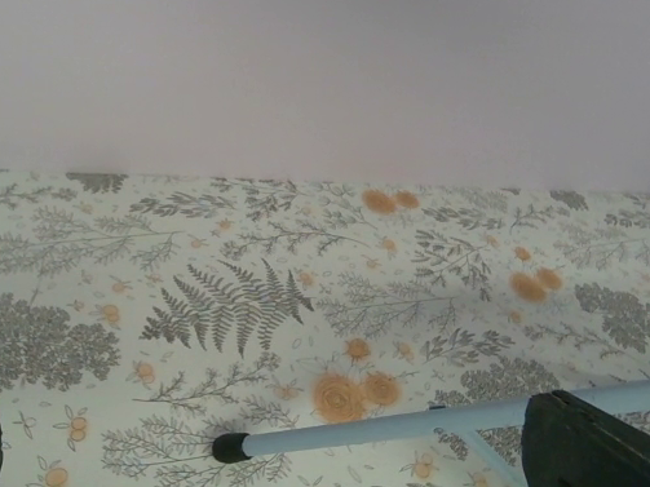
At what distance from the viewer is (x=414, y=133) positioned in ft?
2.070

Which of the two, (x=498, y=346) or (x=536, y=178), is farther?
(x=536, y=178)

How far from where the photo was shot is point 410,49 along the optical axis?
544 mm

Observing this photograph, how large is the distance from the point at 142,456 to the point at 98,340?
0.096 metres

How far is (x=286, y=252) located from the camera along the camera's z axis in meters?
0.546

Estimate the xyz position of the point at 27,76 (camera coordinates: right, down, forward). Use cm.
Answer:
(-24.9, -14.0, 43.6)

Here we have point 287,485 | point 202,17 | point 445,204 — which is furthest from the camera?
point 445,204

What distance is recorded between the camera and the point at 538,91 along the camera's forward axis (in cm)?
64.1

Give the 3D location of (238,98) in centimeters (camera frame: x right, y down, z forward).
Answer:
(-8.3, -13.8, 52.2)

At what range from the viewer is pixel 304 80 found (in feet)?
1.744

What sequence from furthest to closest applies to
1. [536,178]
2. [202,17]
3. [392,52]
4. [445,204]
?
[536,178] → [445,204] → [392,52] → [202,17]

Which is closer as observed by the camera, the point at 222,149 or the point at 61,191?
the point at 61,191

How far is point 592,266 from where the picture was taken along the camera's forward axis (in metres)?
0.697

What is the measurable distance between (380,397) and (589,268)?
35.8 centimetres

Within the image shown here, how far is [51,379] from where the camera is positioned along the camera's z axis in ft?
1.245

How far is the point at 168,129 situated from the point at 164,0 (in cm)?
12.9

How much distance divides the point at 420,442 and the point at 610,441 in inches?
15.59

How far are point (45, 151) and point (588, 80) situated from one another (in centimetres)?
58.4

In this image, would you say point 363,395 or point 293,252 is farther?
point 293,252

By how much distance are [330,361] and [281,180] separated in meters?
0.227

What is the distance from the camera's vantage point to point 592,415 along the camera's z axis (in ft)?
0.281

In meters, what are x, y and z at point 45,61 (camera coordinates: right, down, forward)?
(-0.232, -0.151, 0.432)

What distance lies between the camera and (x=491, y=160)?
71.0 cm
